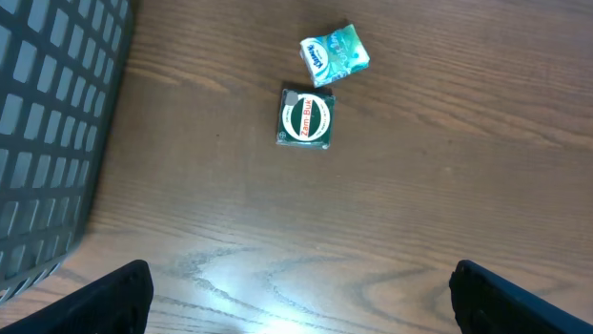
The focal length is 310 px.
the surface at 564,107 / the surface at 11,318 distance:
73.3 centimeters
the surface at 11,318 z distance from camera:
34.1 centimeters
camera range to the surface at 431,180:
39.5 centimeters
